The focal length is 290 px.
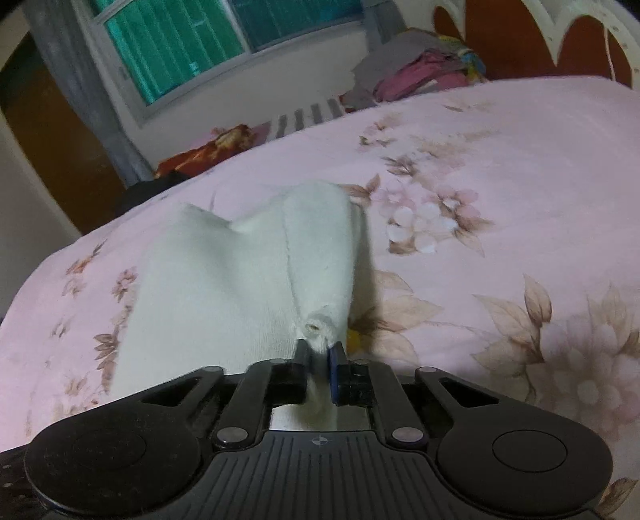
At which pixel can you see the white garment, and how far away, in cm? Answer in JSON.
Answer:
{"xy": [248, 280], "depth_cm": 18.0}

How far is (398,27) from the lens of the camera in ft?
4.125

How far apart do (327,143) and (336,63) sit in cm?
156.3

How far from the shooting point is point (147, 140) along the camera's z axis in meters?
1.698

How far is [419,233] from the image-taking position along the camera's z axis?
0.744ft

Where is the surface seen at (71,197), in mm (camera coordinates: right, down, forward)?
(-2146, -686, 1876)

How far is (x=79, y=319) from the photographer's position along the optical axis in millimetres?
329

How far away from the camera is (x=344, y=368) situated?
9.8cm

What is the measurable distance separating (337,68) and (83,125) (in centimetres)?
187.5

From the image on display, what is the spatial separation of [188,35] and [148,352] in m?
2.065

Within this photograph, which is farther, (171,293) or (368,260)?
(368,260)

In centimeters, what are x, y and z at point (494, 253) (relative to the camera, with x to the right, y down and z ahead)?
(12.6, -1.6, 18.6)

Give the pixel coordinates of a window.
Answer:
(208, 40)

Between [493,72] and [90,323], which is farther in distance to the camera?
[493,72]

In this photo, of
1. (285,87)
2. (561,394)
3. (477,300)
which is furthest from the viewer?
(285,87)

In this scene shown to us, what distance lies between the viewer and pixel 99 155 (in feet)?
5.541

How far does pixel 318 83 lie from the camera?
1.572m

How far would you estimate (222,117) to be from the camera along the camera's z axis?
167.6 cm

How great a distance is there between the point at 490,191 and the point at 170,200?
1.568ft
